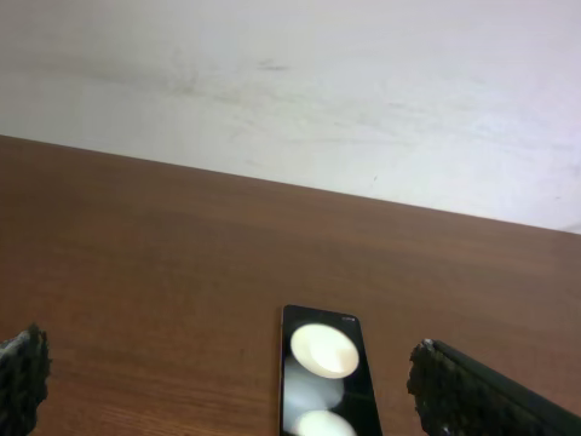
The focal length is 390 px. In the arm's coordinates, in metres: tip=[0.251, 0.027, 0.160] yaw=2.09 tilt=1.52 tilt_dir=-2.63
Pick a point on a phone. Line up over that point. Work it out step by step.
Phone: pixel (327, 393)
Going straight down, the gripper lands: below the picture
Error right in the picture ≈ 0.084 m
Error up in the picture ≈ 0.123 m
Picture right, in the arm's axes = (cos(yaw), sin(yaw)) = (cos(2.09), sin(2.09)) = (-0.496, 0.868)
Picture up, in the arm's axes = (-sin(yaw), cos(yaw)) = (-0.868, -0.496)
Move = error right × picture right + error up × picture up = 0.084 × (-0.496, 0.868) + 0.123 × (-0.868, -0.496) = (-0.148, 0.012) m
Goal = tip + move = (0.251, 0.027) + (-0.148, 0.012) = (0.103, 0.039) m
Distance to move = √((-0.148)² + 0.012²) = 0.148 m
Lined up before moving (within 0.02 m)? 0.148 ≥ 0.02, so no
